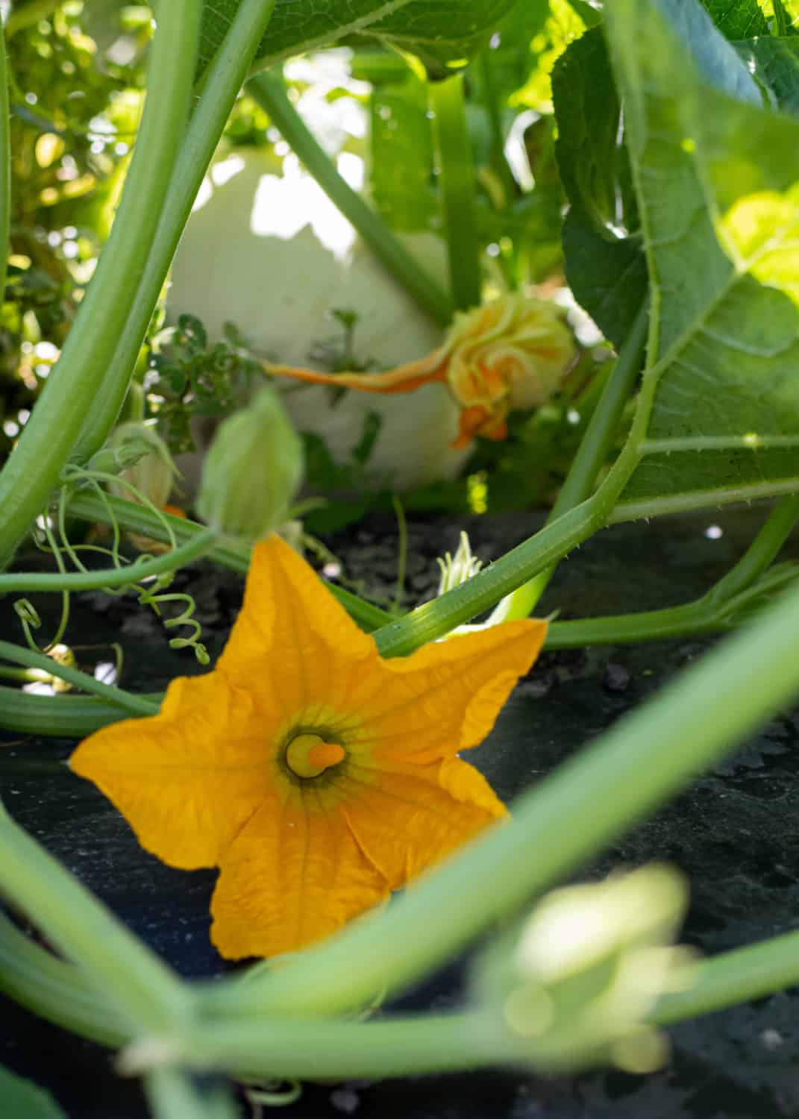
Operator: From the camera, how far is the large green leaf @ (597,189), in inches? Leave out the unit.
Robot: 31.7
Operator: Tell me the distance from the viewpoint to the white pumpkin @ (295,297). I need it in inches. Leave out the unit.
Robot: 40.8
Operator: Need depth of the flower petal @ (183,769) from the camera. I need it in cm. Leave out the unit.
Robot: 62.4
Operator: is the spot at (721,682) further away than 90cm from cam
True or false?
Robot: false
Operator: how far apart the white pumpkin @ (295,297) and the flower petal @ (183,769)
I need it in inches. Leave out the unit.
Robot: 18.3
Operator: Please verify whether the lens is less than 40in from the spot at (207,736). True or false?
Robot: true
